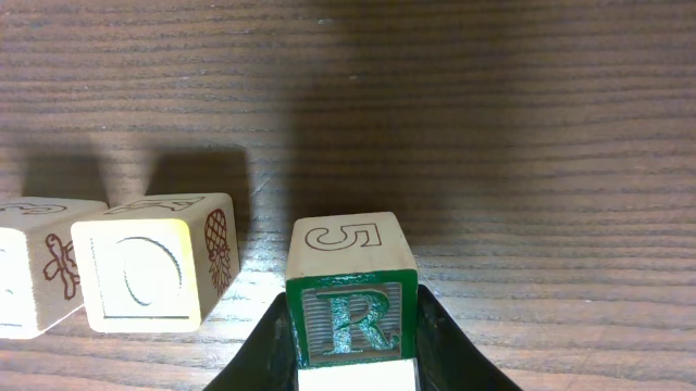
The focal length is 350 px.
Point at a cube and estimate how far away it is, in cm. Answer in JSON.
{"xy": [351, 277], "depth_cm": 7.6}
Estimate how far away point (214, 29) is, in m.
0.101
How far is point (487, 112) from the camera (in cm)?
10.3
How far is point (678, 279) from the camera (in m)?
0.111
